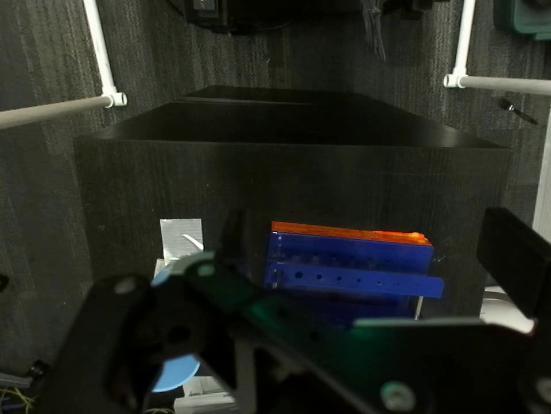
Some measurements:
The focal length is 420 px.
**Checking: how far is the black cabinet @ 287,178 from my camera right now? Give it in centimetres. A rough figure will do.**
48

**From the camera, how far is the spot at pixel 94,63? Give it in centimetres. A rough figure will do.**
131

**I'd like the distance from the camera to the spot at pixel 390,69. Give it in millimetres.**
1287

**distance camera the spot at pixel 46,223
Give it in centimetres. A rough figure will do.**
148

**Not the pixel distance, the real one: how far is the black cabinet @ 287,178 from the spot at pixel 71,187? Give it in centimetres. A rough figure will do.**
118

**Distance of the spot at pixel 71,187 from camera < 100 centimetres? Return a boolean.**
false

